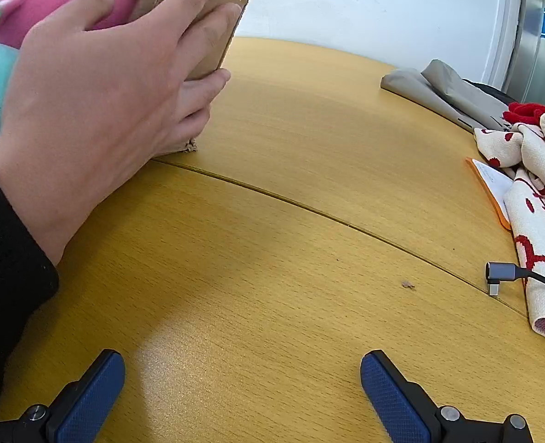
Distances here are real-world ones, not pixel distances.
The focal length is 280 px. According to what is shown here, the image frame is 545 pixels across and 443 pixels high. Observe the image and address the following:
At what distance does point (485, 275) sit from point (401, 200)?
84 mm

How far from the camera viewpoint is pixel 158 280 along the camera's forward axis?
0.132m

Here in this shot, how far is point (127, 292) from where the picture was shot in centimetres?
12.5

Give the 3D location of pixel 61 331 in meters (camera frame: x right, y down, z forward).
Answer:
(-0.105, 0.051, 0.104)

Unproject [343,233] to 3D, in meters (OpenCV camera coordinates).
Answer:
(0.042, 0.007, 0.166)

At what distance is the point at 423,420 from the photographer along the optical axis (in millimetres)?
57

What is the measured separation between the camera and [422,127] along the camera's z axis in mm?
331

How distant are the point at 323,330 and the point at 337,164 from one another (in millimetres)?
144

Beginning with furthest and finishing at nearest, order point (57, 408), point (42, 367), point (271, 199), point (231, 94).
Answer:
point (231, 94) > point (271, 199) > point (42, 367) > point (57, 408)

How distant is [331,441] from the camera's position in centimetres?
8.4

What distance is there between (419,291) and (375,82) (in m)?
0.479

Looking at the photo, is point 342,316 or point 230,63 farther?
point 230,63

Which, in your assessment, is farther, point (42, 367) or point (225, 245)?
point (225, 245)

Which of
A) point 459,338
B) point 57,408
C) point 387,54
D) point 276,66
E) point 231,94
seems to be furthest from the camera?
point 387,54

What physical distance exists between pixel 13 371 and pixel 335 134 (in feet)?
1.014

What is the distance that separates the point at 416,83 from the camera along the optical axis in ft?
1.395

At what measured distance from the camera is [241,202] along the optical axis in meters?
0.179

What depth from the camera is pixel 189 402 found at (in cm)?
9.1

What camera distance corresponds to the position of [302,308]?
12.7 cm

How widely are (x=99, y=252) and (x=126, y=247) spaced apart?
18mm

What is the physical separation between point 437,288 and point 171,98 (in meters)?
0.176

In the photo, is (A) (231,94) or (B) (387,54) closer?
(A) (231,94)

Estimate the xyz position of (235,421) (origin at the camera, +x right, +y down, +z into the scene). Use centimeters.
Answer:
(-1.3, 7.6, 8.8)
